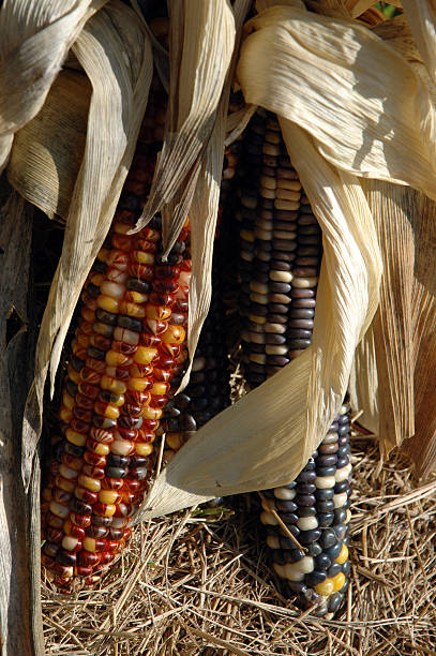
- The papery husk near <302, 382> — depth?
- 39.8 centimetres from the camera.
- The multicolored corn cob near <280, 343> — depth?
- 41.1 centimetres from the camera.
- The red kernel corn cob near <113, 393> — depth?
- 39.0 centimetres from the camera.
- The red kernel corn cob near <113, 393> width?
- My estimate is 3.7 centimetres.
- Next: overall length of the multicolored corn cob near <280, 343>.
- Roughly 18.9 centimetres at its longest.
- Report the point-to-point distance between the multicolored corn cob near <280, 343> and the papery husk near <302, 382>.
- They're about 2.0 centimetres apart.
